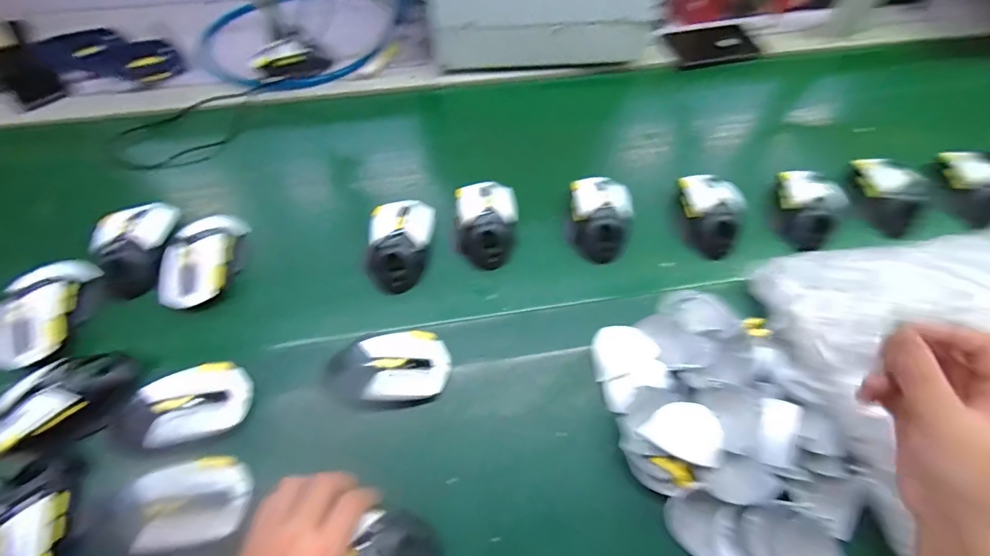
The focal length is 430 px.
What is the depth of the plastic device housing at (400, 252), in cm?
49.9
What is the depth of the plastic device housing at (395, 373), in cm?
41.6
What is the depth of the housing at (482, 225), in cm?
51.3
